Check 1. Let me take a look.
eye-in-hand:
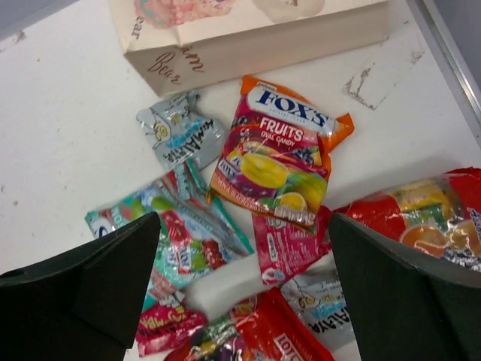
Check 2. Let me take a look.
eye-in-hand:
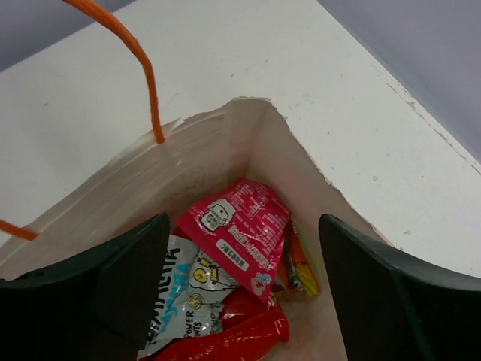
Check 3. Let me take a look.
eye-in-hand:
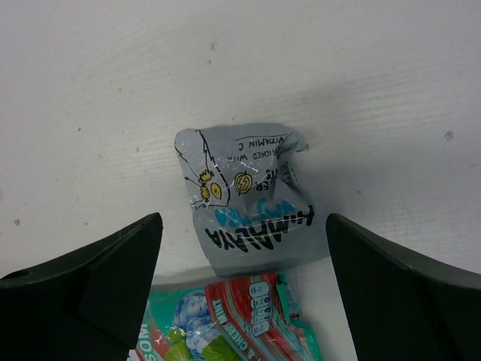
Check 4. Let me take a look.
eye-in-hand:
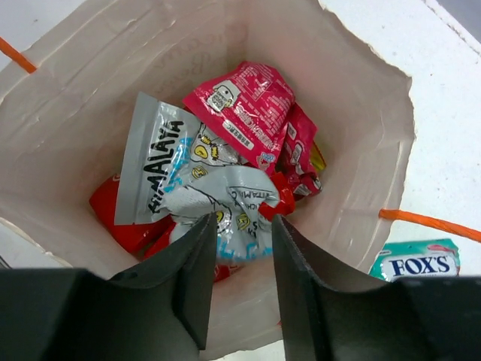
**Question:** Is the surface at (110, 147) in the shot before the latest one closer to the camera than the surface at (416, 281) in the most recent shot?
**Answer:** nope

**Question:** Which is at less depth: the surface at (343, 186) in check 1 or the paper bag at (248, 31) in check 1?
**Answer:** the paper bag at (248, 31) in check 1

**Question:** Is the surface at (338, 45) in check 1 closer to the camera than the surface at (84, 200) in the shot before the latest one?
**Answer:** nope

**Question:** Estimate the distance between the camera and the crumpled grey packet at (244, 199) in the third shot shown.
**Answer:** ~174 millimeters

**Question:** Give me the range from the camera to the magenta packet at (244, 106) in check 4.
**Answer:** ~241 millimeters

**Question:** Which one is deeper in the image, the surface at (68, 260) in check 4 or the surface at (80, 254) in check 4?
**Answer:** the surface at (80, 254) in check 4

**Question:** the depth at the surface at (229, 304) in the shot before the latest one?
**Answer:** ~177 millimeters

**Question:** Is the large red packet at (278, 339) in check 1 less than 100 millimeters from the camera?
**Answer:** nope

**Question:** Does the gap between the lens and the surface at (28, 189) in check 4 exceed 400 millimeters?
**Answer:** nope

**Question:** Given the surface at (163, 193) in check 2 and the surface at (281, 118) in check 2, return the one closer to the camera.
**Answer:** the surface at (281, 118) in check 2

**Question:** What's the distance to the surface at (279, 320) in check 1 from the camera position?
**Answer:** ~284 millimeters

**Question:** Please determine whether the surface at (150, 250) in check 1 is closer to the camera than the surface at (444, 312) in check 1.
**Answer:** nope

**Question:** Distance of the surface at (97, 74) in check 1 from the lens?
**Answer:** ~369 millimeters

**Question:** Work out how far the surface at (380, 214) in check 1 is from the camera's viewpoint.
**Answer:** ~267 millimeters

